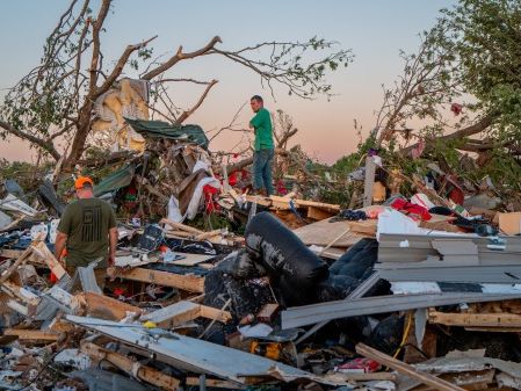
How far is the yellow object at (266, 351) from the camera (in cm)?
576.6
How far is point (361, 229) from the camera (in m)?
7.152
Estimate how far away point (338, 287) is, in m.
6.066
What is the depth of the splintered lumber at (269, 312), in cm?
630.5
